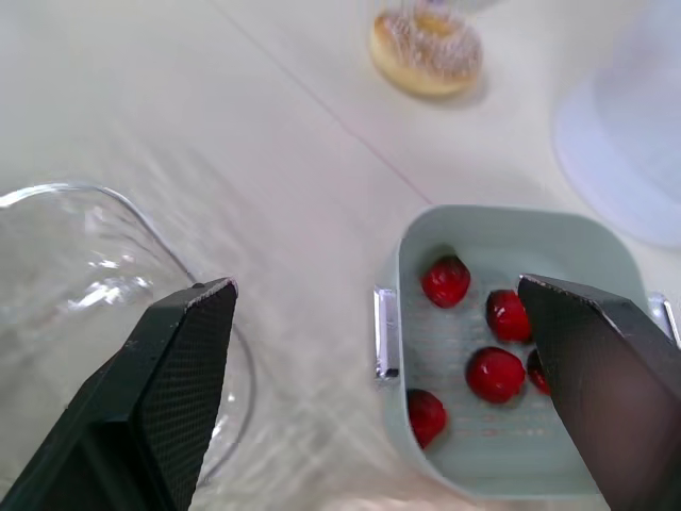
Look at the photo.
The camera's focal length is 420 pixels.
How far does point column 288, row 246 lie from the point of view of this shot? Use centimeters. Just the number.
27.0

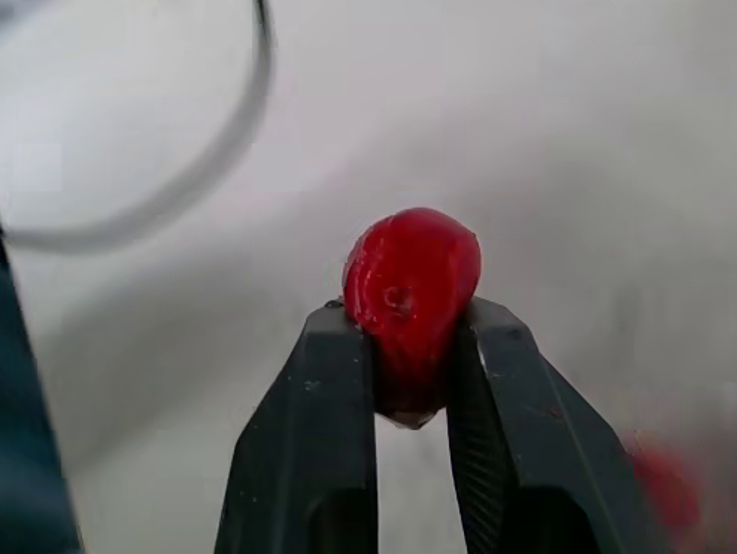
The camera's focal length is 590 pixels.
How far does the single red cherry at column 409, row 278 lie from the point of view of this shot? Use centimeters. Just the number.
8.0

